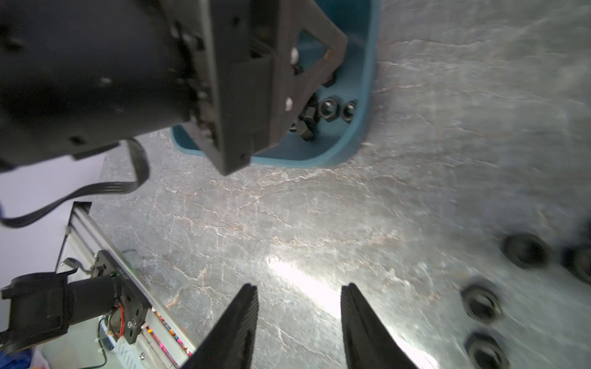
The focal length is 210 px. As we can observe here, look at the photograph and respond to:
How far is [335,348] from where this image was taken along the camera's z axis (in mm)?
196

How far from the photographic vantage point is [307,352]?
0.684 feet

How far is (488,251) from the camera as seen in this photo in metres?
0.155

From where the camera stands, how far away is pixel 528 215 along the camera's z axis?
0.147 m

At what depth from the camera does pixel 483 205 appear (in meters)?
0.159

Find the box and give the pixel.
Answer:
[364,95]

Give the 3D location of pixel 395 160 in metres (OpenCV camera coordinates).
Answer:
(0.092, -0.017, 0.192)

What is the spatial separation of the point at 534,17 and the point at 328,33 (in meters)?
0.177

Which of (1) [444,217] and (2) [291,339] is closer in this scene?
(1) [444,217]

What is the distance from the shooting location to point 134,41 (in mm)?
61

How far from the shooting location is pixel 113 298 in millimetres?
360

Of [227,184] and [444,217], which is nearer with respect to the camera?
[444,217]

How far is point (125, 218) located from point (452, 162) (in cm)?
53.0

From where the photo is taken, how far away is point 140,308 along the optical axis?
0.336m

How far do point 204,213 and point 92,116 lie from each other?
263mm

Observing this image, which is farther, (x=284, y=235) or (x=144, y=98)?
(x=284, y=235)

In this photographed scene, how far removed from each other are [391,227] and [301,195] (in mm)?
96

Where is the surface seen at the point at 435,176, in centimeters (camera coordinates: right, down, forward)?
(11.9, -0.3, 17.6)
